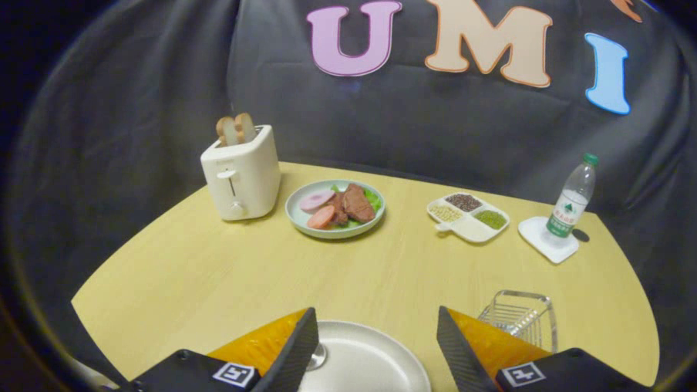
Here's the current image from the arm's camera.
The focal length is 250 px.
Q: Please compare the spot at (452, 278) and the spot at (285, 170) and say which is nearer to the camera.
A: The spot at (452, 278)
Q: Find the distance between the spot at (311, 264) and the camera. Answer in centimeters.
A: Approximately 40.5 centimetres
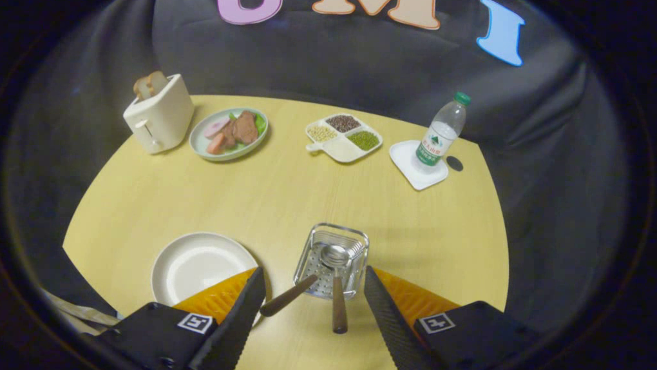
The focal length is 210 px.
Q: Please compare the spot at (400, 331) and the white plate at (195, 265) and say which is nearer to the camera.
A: The spot at (400, 331)
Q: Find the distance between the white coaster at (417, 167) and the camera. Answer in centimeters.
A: Approximately 45.5 centimetres
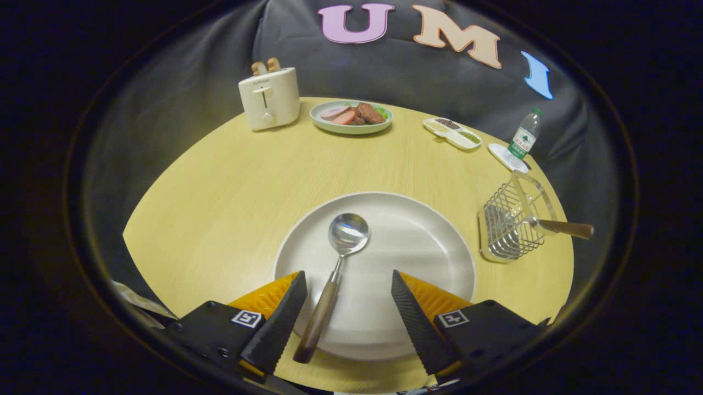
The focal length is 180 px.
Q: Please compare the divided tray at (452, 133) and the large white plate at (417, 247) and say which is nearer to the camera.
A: The large white plate
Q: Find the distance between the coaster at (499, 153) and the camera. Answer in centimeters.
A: Approximately 37.3 centimetres
